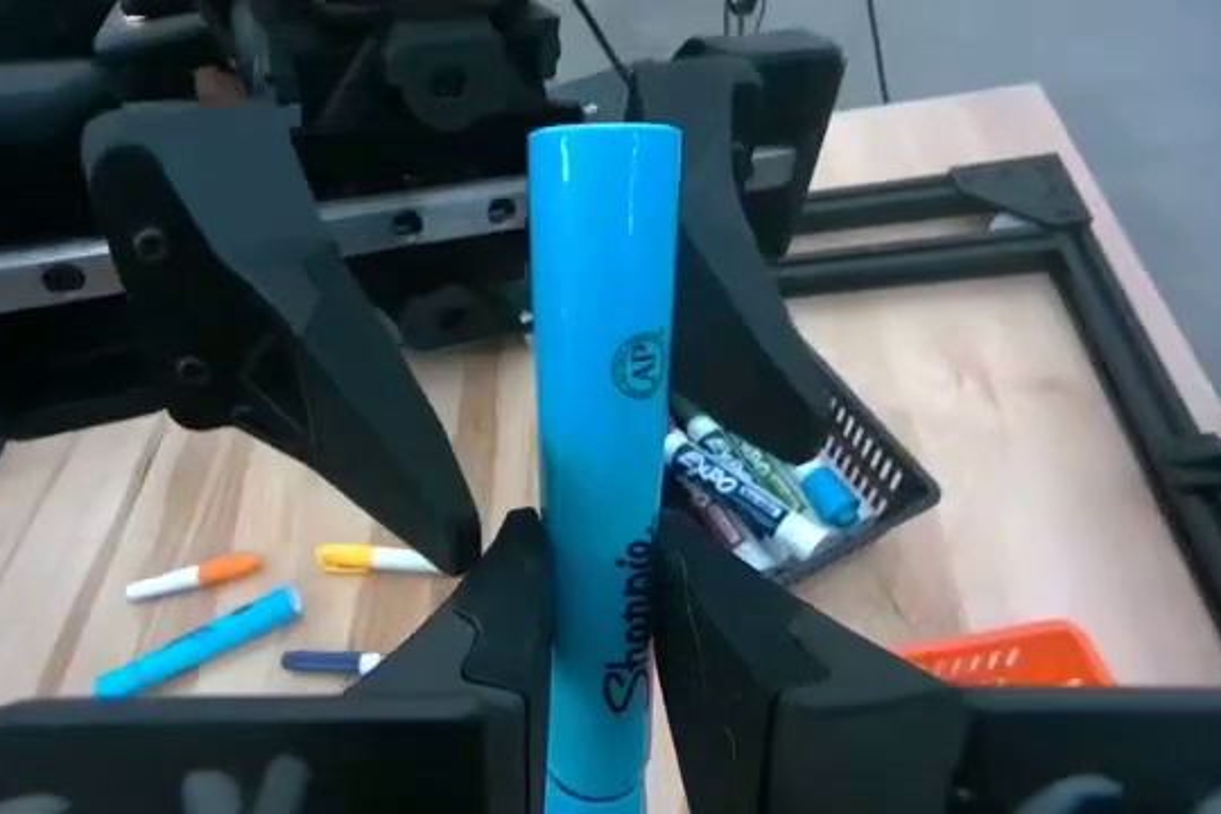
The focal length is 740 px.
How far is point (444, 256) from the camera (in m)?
0.157
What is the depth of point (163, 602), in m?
0.437
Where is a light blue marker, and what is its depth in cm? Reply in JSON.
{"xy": [607, 430], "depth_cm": 9.1}
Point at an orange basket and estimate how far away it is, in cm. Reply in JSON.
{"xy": [1016, 659], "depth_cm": 28.0}
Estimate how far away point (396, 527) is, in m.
0.094
